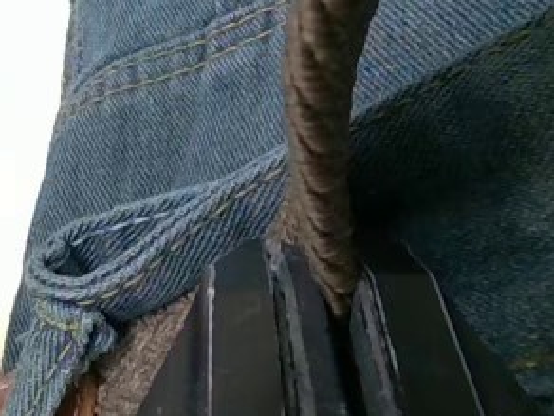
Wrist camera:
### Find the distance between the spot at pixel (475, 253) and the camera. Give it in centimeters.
~9.2 centimetres

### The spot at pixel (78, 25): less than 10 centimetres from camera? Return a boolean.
false

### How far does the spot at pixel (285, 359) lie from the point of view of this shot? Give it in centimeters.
~6.7 centimetres

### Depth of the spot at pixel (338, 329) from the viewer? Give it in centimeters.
~7.5 centimetres

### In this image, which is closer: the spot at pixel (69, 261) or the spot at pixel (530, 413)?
the spot at pixel (530, 413)

